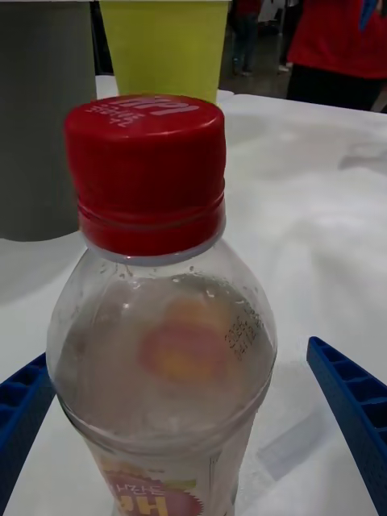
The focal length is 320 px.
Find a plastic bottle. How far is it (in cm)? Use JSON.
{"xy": [161, 350], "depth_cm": 7.0}
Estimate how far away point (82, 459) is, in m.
0.200
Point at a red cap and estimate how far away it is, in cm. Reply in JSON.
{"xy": [159, 174], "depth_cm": 5.2}
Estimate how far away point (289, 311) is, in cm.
29.8
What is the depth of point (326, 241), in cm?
38.3
